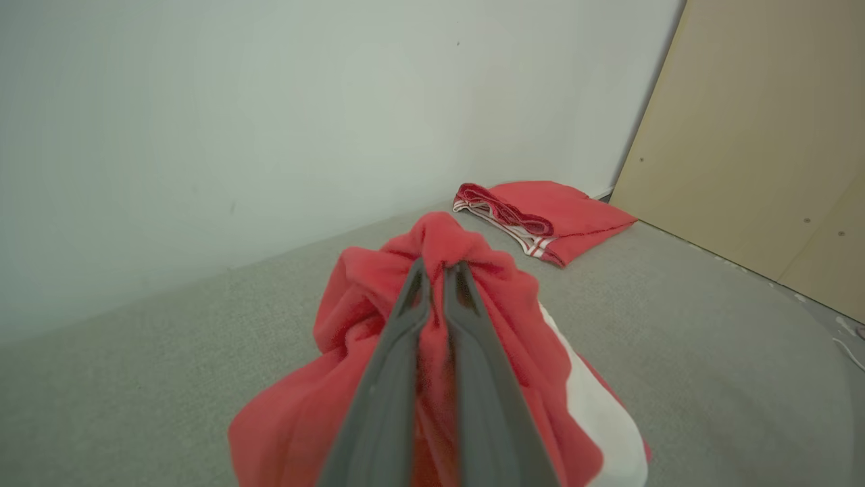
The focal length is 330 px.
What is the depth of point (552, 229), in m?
0.35
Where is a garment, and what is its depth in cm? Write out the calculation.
Location: (559, 222)
Edges: (469, 183), (598, 244)
Span in pixels = sqrt((598 - 469)**2 + (244 - 183)**2) = 143 px
Real span ~ 17.7 cm
Depth = focal length * real span / span in pixels = 330 * 17.7 / 143 = 40.8 cm
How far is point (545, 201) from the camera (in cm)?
43.4
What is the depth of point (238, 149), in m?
0.40
